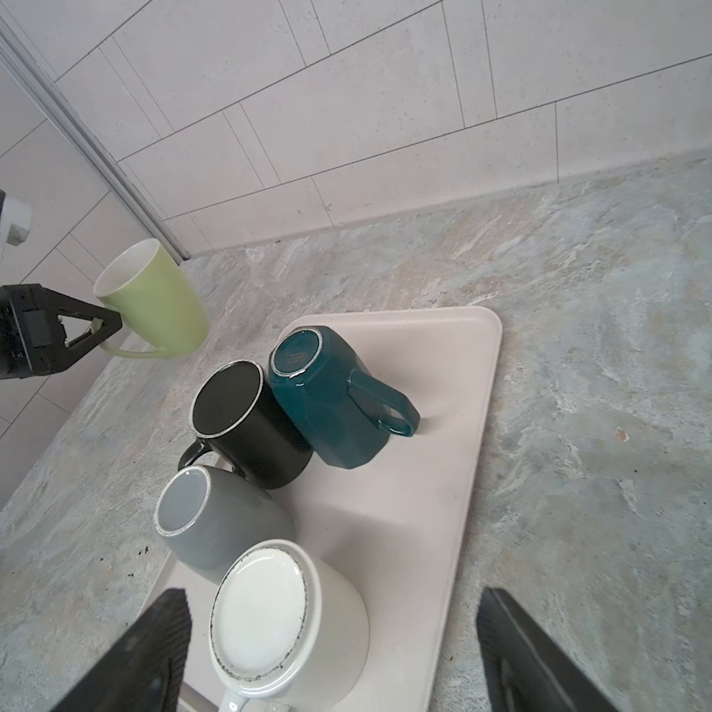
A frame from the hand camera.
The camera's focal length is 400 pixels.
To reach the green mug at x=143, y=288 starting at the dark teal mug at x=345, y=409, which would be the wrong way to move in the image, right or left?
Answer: Right
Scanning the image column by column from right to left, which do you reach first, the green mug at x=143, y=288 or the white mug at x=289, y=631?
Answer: The white mug
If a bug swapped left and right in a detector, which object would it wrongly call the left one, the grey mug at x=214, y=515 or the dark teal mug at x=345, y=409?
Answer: The dark teal mug
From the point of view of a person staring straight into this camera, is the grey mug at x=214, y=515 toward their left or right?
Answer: Right
